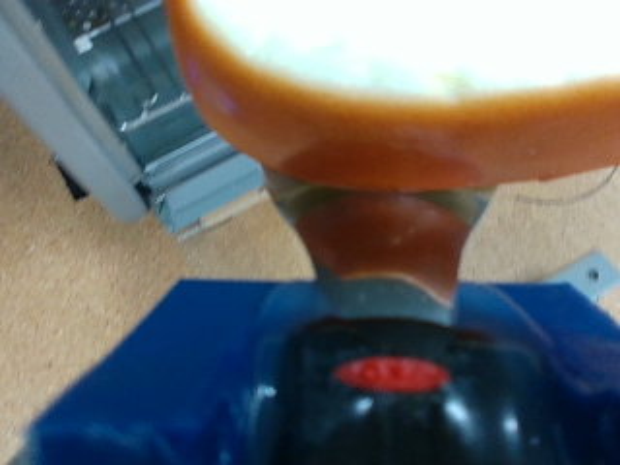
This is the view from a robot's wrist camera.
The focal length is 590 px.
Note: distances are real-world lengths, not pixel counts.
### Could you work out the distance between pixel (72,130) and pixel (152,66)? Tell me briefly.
Pixel (72,130) and pixel (152,66) are 60 millimeters apart.

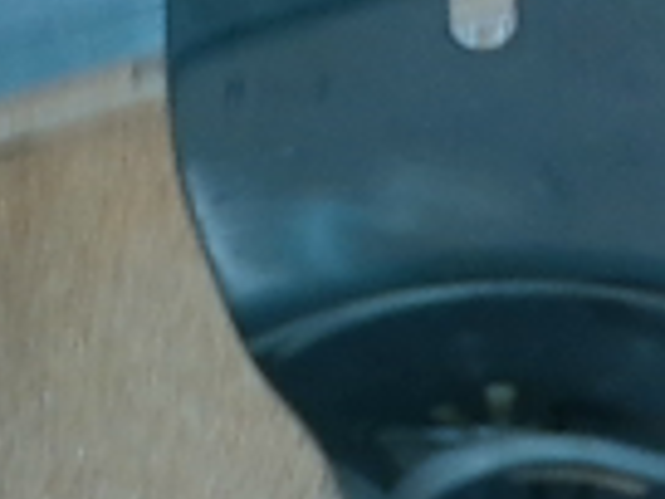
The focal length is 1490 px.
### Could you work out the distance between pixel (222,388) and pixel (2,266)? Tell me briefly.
Pixel (222,388) and pixel (2,266) are 56 millimeters apart.

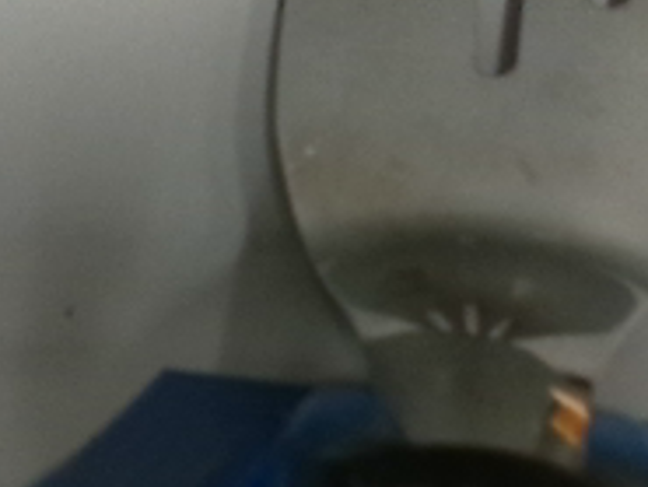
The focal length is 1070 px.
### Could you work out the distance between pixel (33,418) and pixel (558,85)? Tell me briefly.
Pixel (33,418) and pixel (558,85) are 59 millimeters apart.

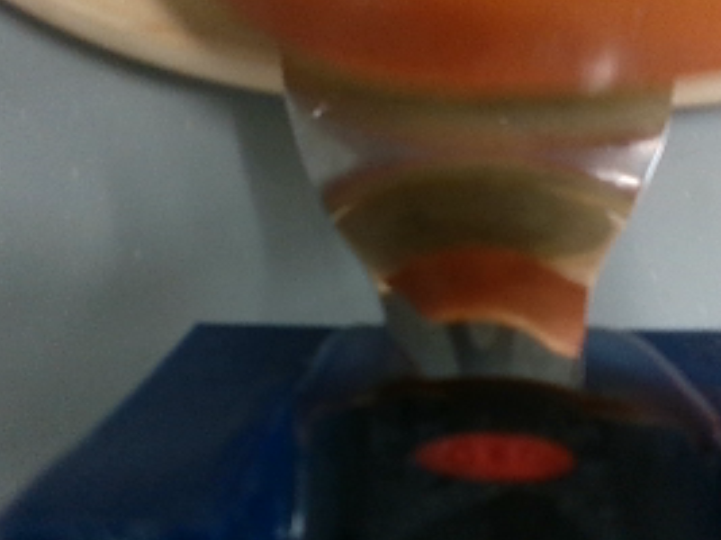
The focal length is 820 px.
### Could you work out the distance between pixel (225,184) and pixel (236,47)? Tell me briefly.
Pixel (225,184) and pixel (236,47) are 19 millimeters apart.

